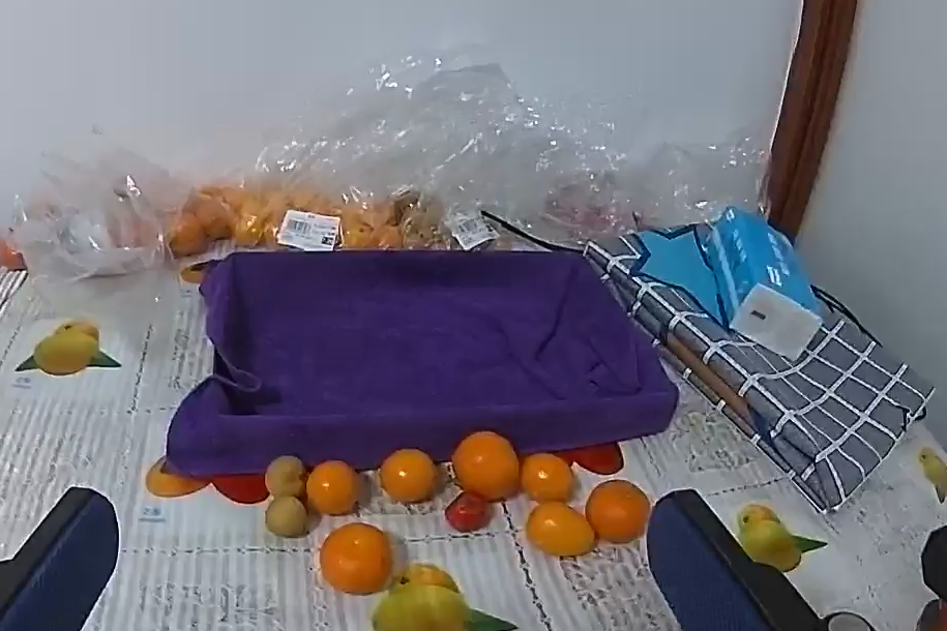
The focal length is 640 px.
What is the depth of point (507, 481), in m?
0.375
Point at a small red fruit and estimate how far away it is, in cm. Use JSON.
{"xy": [467, 511], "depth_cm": 36.1}
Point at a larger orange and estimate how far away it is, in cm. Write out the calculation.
Location: (484, 460)
Edges: (452, 466), (520, 466)
Size in the image = 520 - 452 = 68 px
Real size ≈ 4.2 cm
Depth = focal length * real size / size in the image = 640 * 4.2 / 68 = 39.5 cm
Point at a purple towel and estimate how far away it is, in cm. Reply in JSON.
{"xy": [357, 358], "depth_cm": 48.9}
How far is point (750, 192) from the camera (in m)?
0.765
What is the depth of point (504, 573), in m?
0.346
